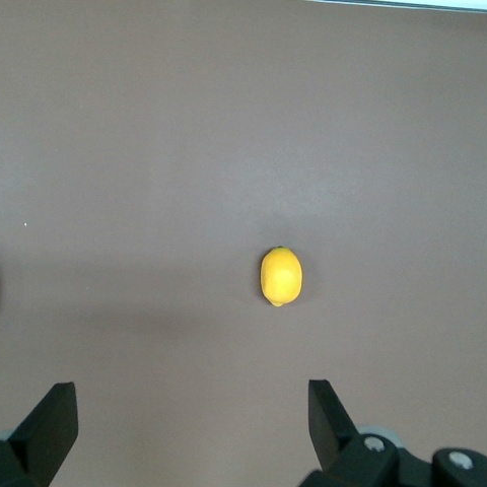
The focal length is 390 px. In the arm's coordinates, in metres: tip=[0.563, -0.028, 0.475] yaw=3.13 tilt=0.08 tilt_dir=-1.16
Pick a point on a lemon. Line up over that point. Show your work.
Lemon: pixel (280, 264)
Going straight down, the gripper lands at: (218, 268)
Offset right in the image ~ 0.092 m
Offset up in the image ~ 0.011 m
Image right, in the arm's axes = (cos(yaw), sin(yaw)) = (cos(3.13), sin(3.13)) = (-1.000, 0.012)
Image up, in the arm's axes = (-sin(yaw), cos(yaw)) = (-0.012, -1.000)
Move = offset right * image right + offset up * image up = 0.092 * (-1.000, 0.012) + 0.011 * (-0.012, -1.000) = (-0.092, -0.010) m
New position = tip + move = (0.563, -0.028) + (-0.092, -0.010) = (0.471, -0.038) m
Length of the move = sqrt((-0.092)**2 + (-0.010)**2) = 0.093 m
Lined up before moving (within 0.02 m)? 0.093 >= 0.02, so no
